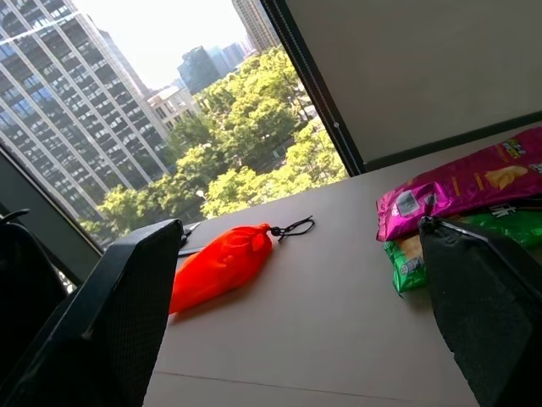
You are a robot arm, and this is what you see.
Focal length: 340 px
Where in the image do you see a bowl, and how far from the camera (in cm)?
Not visible
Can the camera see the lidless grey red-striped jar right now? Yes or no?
No
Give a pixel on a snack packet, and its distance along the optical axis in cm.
(461, 187), 32 cm
